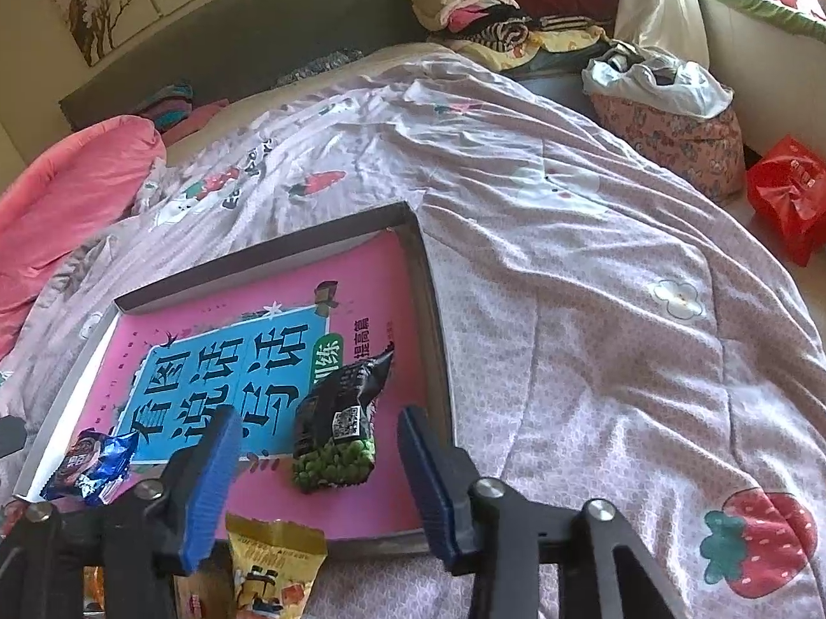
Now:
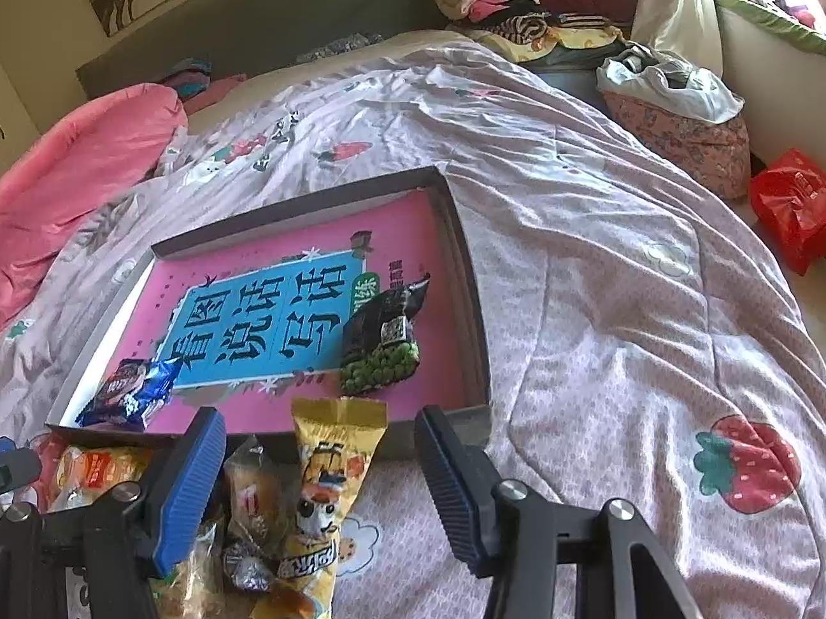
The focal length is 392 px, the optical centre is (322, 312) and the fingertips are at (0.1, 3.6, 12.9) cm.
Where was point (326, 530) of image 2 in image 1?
out of view
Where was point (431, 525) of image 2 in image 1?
out of view
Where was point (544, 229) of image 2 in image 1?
[532, 273]
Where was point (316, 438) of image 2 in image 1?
[249, 561]
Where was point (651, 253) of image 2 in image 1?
[657, 293]
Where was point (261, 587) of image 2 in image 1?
out of view
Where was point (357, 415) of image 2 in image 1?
[293, 539]
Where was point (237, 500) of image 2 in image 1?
[182, 605]
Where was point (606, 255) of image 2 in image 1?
[606, 302]
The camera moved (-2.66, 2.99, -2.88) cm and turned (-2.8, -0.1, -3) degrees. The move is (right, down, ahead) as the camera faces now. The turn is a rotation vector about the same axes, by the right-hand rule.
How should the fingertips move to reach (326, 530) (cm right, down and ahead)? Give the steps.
Match in image 1: out of view, so can't triangulate
Depth ~ 13.0 cm
Right of the camera ~ 0.1 cm
Down from the camera ~ 8.1 cm
Offset = (right, down, depth) - fingertips = (0.1, 8.1, 13.0) - (0.1, 3.6, 12.9) = (0.0, 4.5, 0.1) cm
Between the fingers? no
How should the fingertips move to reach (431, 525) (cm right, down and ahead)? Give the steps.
Match in image 1: out of view, so can't triangulate
Depth ~ 15.2 cm
Right of the camera ~ 4.9 cm
Down from the camera ~ 9.6 cm
Offset = (right, down, depth) - fingertips = (4.9, 9.6, 15.2) - (0.1, 3.6, 12.9) = (4.8, 6.0, 2.3) cm
Between the fingers? no
